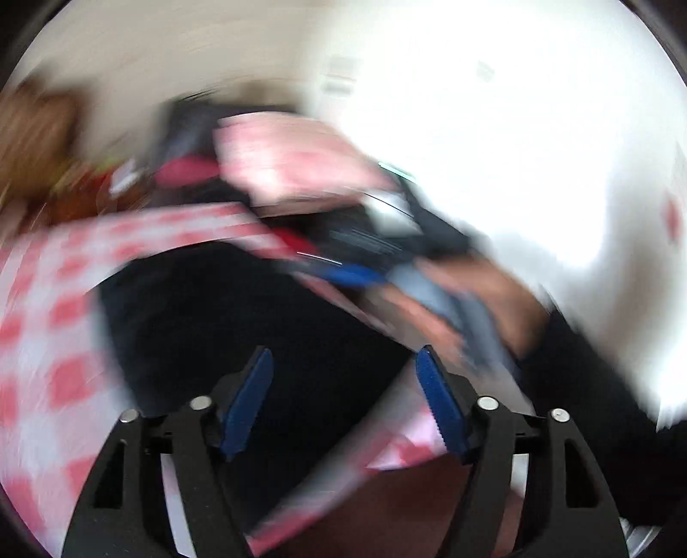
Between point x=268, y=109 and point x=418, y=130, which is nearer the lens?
Point x=418, y=130.
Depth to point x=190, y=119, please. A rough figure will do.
About 34 inches.
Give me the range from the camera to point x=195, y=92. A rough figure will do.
About 38 inches.
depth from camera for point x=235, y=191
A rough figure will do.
About 30 inches.
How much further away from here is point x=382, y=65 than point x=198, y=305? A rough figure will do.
About 26 inches.
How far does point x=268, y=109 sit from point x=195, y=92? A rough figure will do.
About 18 inches.
